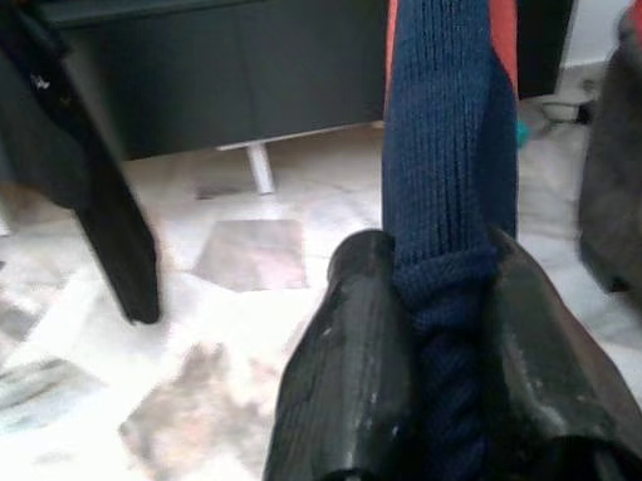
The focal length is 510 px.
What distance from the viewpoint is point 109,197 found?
34.41 inches

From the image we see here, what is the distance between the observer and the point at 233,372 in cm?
99.3

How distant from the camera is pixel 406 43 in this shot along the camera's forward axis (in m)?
0.09

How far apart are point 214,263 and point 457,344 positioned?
3.926 feet

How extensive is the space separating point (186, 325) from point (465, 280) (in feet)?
3.56

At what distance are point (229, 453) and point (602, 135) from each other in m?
0.87

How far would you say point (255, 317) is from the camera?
108.8cm

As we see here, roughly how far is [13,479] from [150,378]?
0.26 m

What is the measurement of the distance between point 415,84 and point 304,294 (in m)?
1.05

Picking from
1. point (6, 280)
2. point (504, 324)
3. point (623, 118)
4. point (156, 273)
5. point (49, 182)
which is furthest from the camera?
point (6, 280)

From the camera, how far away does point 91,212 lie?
84.1 cm

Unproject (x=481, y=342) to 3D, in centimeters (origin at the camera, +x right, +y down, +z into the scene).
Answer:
(2.1, 1.3, 6.6)

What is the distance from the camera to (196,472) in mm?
856

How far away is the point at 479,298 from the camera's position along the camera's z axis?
0.224 feet

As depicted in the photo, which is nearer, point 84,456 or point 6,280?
point 84,456

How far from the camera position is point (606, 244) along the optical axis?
94.8 cm

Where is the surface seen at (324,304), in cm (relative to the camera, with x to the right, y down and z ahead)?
(0.1, 0.9, 7.3)

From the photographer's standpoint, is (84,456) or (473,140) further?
(84,456)

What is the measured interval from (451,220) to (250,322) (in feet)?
3.40

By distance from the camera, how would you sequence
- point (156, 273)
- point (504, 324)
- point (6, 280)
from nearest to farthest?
1. point (504, 324)
2. point (156, 273)
3. point (6, 280)

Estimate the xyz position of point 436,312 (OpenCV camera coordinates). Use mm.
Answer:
(16, 10, 68)

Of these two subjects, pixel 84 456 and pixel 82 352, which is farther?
pixel 82 352

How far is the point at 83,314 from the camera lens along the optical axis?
1.16 m
